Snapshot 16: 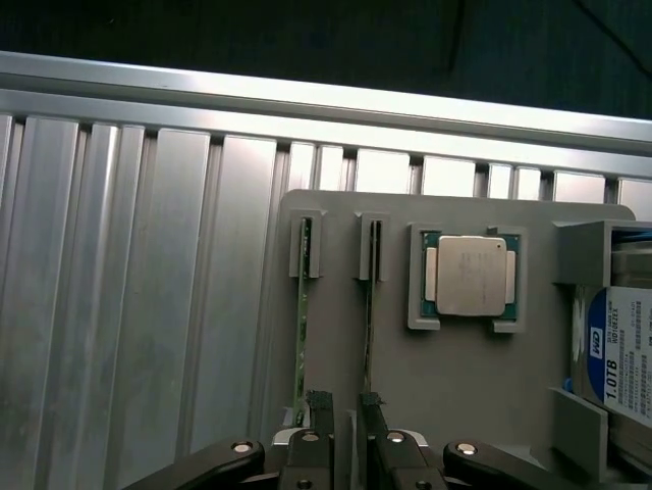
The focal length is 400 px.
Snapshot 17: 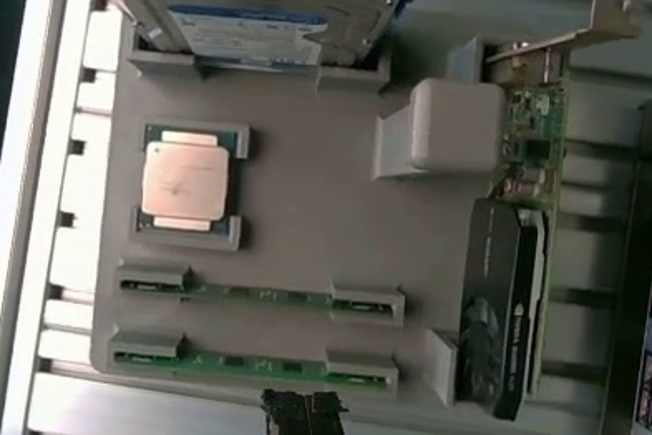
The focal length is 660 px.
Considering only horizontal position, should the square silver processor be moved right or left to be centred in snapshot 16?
left

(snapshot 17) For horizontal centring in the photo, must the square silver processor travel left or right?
right

